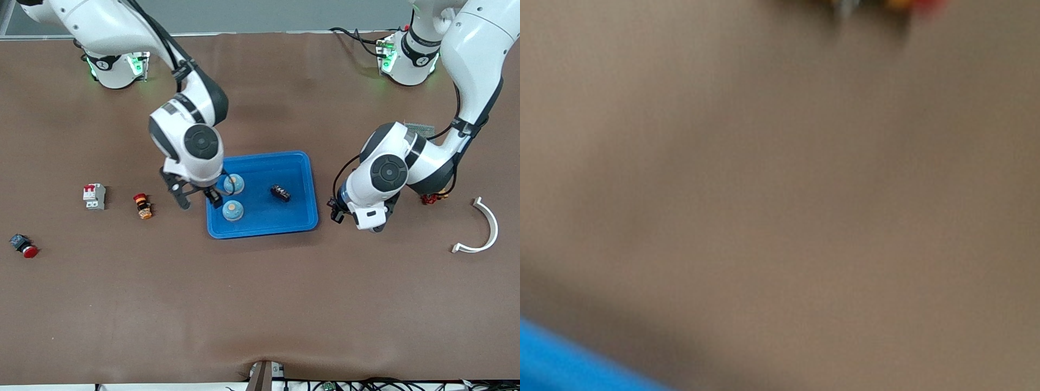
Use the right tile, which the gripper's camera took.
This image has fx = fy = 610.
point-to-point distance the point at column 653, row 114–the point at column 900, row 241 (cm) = 12.9
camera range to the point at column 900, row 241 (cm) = 29.6
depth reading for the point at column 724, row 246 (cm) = 26.8
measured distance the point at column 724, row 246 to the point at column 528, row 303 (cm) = 8.7
